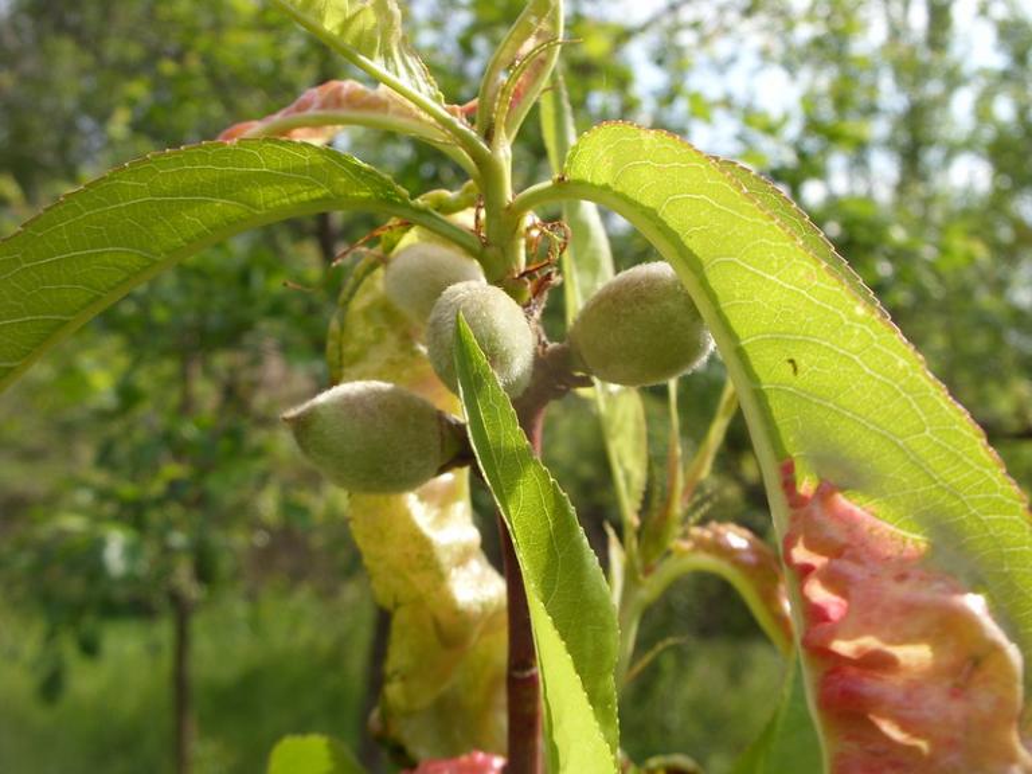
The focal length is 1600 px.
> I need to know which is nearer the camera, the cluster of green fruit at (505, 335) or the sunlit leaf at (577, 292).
cluster of green fruit
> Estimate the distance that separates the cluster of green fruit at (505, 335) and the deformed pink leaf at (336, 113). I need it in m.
0.042
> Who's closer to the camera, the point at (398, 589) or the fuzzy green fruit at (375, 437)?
fuzzy green fruit at (375, 437)
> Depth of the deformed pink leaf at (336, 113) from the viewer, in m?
0.201
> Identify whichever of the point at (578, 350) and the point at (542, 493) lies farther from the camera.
point at (578, 350)
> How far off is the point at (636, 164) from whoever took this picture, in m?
0.175
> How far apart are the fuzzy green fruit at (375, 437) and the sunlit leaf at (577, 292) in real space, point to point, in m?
0.055
